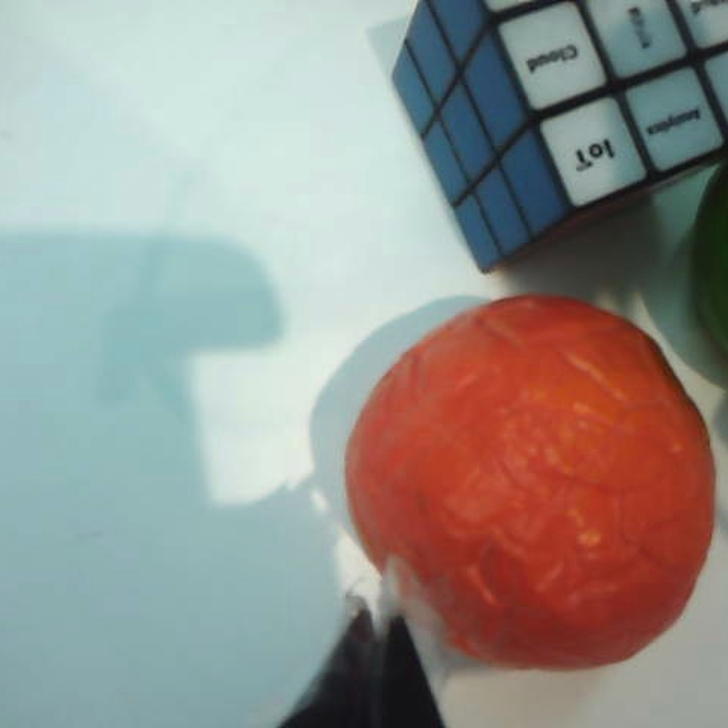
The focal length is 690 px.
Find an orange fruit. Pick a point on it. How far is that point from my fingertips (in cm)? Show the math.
Where the fingertips would meet: pixel (376, 641), depth ~ 9.5 cm
Orange fruit: pixel (530, 463), depth ~ 11.0 cm
Ahead = object depth - fingertip depth = 11.0 - 9.5 = 1.5 cm
Right of the fingertips ~ 2.3 cm
Down from the fingertips ~ -2.2 cm
Total distance = sqrt(ahead**2 + right**2 + down**2) = sqrt(1.5**2 + 2.3**2 + (-2.2)**2) = 3.5 cm
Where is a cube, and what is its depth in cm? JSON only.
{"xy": [554, 109], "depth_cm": 12.6}
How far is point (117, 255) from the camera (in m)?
0.159
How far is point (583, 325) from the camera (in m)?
0.124
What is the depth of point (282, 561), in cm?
16.5
